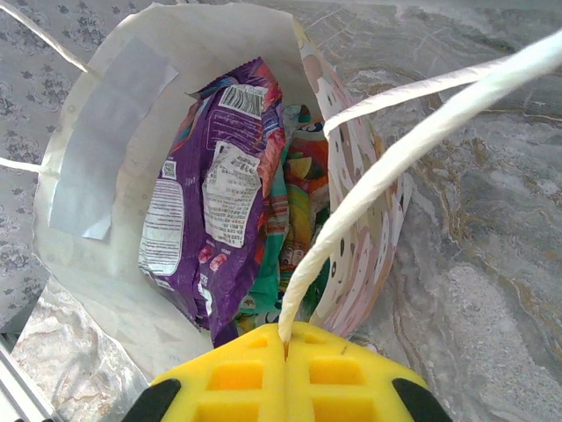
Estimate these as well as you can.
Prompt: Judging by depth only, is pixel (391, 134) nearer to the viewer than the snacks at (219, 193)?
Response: No.

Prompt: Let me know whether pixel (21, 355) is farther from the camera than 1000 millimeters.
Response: No.

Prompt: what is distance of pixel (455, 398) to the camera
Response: Somewhere near 30.6 centimeters.

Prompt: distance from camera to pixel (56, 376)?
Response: 51.6 centimeters, roughly.

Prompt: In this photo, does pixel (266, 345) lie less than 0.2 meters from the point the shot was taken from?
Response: Yes.

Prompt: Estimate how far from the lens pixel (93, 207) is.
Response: The depth is 24.1 centimeters.

